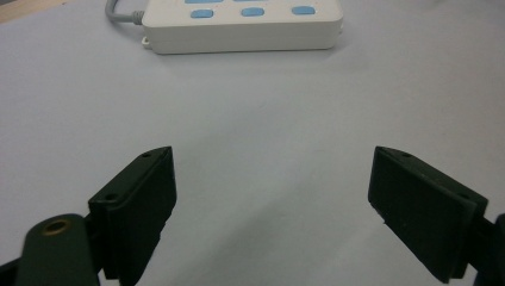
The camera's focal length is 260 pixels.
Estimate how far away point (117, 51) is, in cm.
23.8
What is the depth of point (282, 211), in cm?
15.3
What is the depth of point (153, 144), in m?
0.182
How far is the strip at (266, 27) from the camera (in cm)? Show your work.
Real span ≈ 16.4 cm
Edges: (142, 27), (342, 27)
Apparent span = 342 − 142 = 200 px
Depth = focal length × real span / apparent span = 260 × 16.4 / 200 = 21.3 cm
